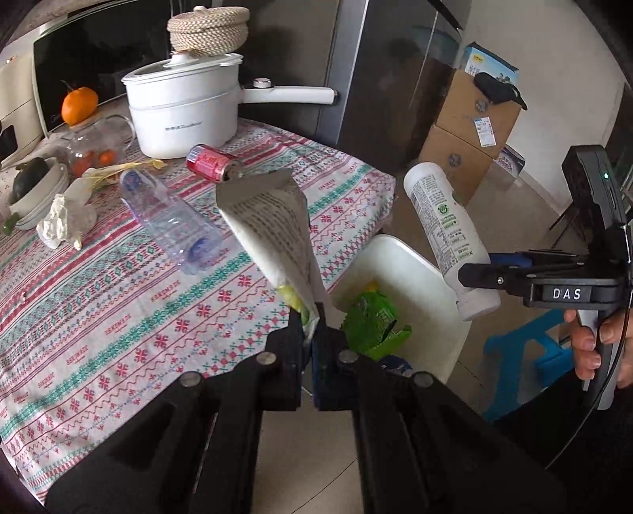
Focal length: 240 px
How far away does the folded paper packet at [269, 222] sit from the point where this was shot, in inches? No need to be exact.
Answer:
4 inches
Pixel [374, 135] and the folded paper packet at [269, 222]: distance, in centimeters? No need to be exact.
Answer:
69 centimeters
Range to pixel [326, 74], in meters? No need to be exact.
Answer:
0.45 meters
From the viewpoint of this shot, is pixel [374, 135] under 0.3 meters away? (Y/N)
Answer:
N
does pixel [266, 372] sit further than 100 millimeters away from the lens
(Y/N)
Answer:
N
